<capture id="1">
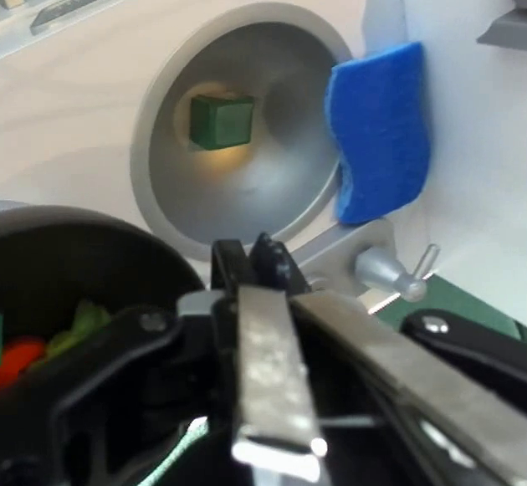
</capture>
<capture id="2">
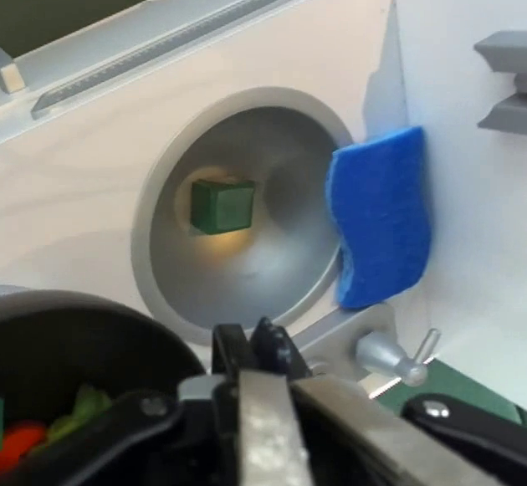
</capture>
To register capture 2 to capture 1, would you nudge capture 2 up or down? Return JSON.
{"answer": "up"}
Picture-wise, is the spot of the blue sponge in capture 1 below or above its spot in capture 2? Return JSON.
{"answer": "above"}
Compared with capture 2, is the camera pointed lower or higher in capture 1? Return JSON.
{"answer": "lower"}
